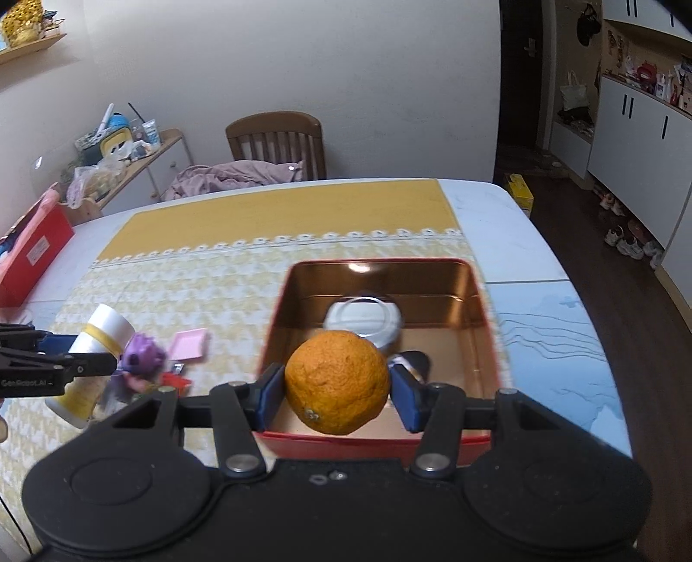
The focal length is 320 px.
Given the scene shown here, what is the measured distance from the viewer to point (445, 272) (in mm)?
315

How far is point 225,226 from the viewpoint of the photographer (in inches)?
20.42

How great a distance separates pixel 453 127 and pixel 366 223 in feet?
3.011

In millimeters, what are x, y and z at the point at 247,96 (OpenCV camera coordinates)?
(-348, -758, 1024)

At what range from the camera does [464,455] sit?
181 mm

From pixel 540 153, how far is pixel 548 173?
40.5 cm

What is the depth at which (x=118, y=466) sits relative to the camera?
1.81 inches

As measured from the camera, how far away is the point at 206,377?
0.314 m

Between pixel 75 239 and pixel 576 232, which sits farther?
pixel 576 232

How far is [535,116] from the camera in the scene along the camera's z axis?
222.9 cm

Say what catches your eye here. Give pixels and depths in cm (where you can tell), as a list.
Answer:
- wooden chair (276, 143): 112.7 cm
- red tin (376, 437)
- silver lidded jar (363, 318): 30.6 cm
- yellow houndstooth cloth (216, 285): 41.6 cm
- purple toy (142, 357): 29.4 cm
- red box (30, 255)

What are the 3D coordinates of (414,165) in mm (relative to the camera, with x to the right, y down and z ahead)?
(310, -528, 1217)

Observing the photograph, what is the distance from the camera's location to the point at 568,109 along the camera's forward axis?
6.261 feet

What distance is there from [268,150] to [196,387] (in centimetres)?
109.6

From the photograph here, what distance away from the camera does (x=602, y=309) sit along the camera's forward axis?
3.755 feet

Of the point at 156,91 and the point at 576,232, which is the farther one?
the point at 576,232

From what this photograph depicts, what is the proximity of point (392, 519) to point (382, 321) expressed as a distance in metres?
0.260

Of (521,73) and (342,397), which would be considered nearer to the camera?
(342,397)
